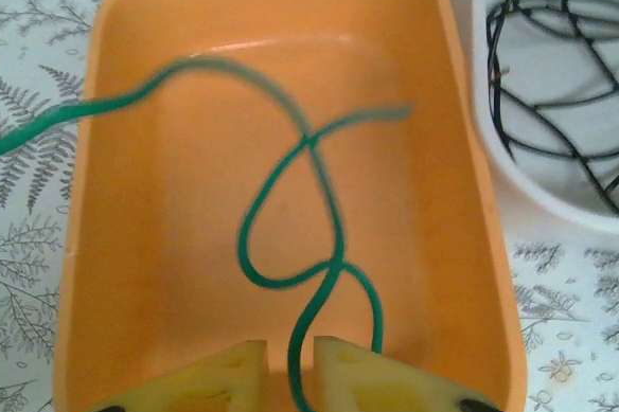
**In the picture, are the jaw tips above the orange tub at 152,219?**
no

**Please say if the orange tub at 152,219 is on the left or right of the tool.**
left

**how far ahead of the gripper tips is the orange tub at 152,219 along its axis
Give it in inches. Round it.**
about 5 in

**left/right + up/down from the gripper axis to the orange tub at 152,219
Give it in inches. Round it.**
left: 3 in and down: 1 in

